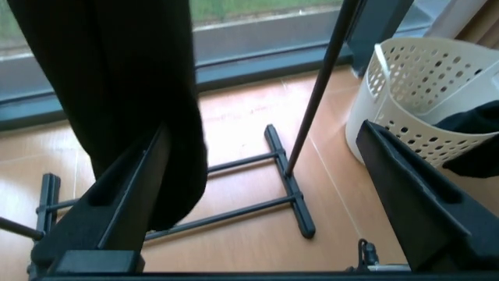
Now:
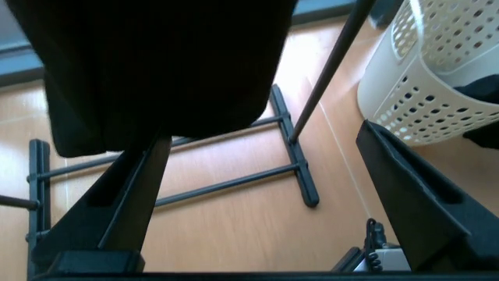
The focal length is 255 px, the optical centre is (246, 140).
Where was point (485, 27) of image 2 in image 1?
[446, 75]
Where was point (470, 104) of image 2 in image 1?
[439, 134]
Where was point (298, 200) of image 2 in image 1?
[295, 231]
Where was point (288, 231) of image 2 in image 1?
[287, 262]
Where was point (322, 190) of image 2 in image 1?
[318, 221]
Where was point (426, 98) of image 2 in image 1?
[402, 130]
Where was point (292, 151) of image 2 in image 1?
[288, 183]
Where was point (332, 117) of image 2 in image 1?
[324, 153]
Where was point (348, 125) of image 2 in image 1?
[339, 160]
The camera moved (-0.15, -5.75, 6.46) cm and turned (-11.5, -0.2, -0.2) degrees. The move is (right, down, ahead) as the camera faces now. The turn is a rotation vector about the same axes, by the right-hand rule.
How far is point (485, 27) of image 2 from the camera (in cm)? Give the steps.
In image 1: (446, 75)
Lens distortion: small
With the camera's turn undone = (446, 75) rotated by (11.5, 0.2, 0.2) degrees = (463, 17)
Parallax in x = 463 - 485 = -22 px
Pixels from centre = 463 - 246 = 217 px
Depth = (focal length * move right - pixels from centre * move ahead) / parallax = (255 * (-0.15) - 217 * 6.46) / (-22) = (-38.25 - 1401.82) / (-22) = -1440.07 / (-22) = 65.5 cm
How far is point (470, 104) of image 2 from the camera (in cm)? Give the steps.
In image 1: (439, 134)
Lens distortion: small
With the camera's turn undone = (439, 134) rotated by (11.5, 0.2, 0.2) degrees = (445, 82)
Parallax in x = 445 - 470 = -25 px
Pixels from centre = 445 - 246 = 199 px
Depth = (focal length * move right - pixels from centre * move ahead) / parallax = (255 * (-0.15) - 199 * 6.46) / (-25) = (-38.25 - 1285.54) / (-25) = -1323.79 / (-25) = 53.0 cm
